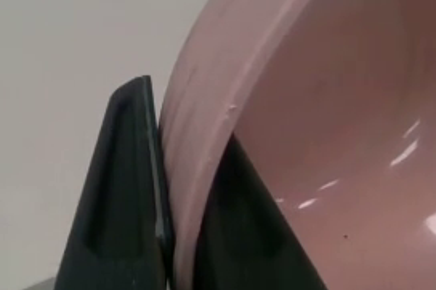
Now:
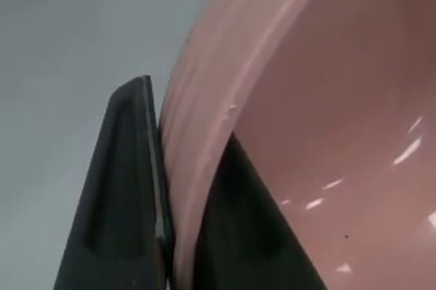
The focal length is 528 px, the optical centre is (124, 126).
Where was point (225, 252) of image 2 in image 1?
on the gripper
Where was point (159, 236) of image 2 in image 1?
on the gripper
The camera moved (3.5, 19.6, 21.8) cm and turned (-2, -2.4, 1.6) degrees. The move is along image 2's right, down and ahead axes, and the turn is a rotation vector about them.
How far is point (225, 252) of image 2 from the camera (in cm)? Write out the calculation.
Same point in image 1: it moves with the camera, so can't triangulate
Estimated depth ≈ 7.6 cm
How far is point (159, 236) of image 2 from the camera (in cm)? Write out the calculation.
Same point in image 1: it moves with the camera, so can't triangulate
Estimated depth ≈ 7.9 cm
